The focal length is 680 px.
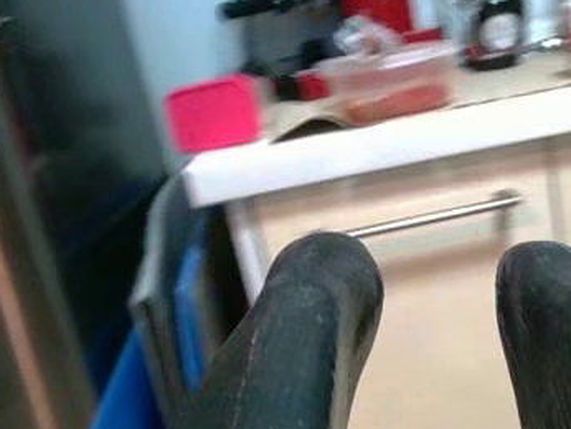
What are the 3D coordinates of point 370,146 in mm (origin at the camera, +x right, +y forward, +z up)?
(71, 554, 57)

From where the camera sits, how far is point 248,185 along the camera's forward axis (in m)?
0.56

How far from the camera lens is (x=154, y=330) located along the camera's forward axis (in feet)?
1.66

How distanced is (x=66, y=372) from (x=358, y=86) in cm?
33.7

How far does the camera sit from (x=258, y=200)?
577mm

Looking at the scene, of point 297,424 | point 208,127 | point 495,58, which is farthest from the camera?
point 495,58

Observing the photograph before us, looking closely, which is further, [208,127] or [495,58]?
[495,58]

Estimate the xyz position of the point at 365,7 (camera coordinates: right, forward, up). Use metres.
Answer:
(0.106, 0.877, 0.274)

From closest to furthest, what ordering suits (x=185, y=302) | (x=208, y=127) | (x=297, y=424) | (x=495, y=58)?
(x=297, y=424) → (x=185, y=302) → (x=208, y=127) → (x=495, y=58)

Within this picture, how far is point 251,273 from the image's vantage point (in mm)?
601

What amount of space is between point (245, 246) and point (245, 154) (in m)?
0.08

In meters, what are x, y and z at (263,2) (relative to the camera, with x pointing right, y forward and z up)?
(-0.031, 0.962, 0.302)

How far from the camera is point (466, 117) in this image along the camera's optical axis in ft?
1.80

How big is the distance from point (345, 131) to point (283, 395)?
533 mm

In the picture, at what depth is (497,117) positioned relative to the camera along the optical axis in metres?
0.55

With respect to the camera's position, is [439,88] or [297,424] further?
[439,88]

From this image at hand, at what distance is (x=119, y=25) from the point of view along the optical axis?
1.01 metres

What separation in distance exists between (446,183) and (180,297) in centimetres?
24.2

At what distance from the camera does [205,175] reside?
0.56 meters

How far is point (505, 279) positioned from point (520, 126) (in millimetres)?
486

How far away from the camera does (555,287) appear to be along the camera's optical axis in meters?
0.08

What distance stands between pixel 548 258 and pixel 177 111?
0.56 m
